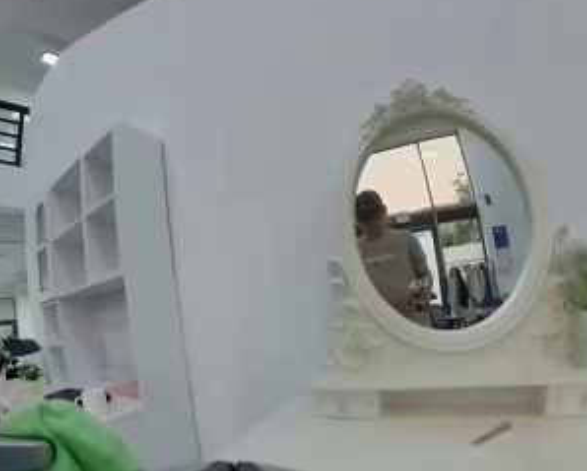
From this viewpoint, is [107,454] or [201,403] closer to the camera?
[107,454]

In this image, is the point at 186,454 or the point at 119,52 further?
the point at 119,52

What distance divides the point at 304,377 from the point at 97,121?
2.02m

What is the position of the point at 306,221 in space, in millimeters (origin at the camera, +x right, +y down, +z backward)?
(42, -46, -1009)

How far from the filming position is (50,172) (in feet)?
6.71

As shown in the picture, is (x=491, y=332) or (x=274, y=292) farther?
(x=274, y=292)

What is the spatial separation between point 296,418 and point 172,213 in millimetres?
1022

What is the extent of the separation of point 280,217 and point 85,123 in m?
1.78

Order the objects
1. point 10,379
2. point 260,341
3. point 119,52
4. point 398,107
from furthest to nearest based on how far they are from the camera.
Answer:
point 119,52, point 10,379, point 260,341, point 398,107

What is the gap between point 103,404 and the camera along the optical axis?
823mm

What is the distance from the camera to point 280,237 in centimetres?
104.3

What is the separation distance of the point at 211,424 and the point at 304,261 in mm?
802

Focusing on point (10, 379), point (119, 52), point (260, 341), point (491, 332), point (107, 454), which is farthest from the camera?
point (119, 52)

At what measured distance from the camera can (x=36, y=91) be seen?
8.436 ft

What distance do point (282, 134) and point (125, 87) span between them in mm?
1246

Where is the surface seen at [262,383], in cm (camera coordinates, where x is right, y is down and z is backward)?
(-9.9, 53.0, -98.6)

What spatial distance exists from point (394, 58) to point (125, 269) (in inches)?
47.55

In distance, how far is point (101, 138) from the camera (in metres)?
1.22

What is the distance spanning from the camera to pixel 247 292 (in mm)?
1071

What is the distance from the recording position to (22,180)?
243.0 centimetres

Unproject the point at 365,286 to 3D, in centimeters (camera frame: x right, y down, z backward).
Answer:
(20.8, 14.1, -85.6)

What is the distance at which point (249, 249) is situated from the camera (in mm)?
1096

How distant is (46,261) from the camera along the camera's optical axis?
55.11 inches
